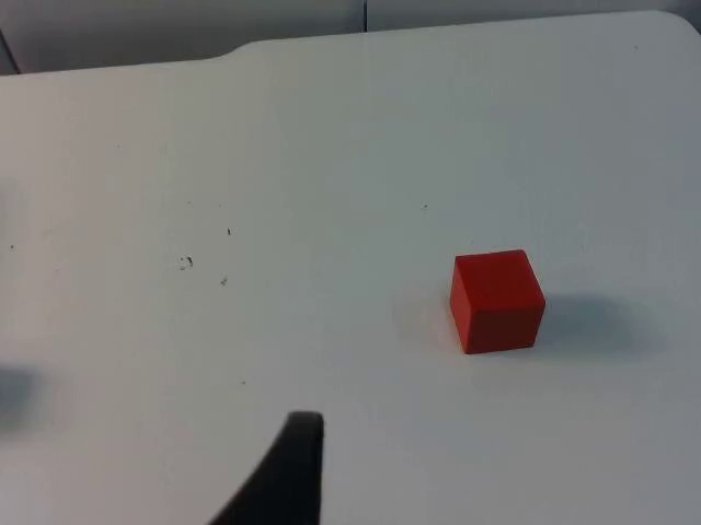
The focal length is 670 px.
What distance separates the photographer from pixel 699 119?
0.63 m

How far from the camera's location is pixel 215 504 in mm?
400

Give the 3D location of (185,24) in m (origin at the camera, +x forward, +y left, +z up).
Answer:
(0.758, 0.185, 0.290)

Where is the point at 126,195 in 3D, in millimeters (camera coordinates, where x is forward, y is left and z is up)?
(585, 194, 75)

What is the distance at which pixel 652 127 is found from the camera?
62.4 centimetres

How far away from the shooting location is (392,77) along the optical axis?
693mm

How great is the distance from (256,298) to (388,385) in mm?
125

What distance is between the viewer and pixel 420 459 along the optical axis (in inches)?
16.30

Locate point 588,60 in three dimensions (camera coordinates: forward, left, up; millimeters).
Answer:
(700, -248, 230)

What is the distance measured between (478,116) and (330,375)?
0.32 m

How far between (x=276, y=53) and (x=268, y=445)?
1.536ft

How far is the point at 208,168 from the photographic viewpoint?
60.5cm

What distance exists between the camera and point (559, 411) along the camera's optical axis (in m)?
0.43

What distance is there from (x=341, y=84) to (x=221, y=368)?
0.35 metres

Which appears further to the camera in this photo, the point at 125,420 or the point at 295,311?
the point at 295,311

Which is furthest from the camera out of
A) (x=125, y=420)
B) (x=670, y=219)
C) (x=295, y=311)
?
(x=670, y=219)

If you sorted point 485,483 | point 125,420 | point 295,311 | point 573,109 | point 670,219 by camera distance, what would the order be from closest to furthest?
point 485,483, point 125,420, point 295,311, point 670,219, point 573,109

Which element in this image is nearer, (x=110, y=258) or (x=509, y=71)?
(x=110, y=258)

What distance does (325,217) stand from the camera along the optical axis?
0.56 m

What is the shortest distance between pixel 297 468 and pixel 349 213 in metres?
0.47

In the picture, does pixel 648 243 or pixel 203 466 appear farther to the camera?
pixel 648 243

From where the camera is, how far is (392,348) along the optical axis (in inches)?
18.47

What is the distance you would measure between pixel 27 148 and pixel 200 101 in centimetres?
16.8
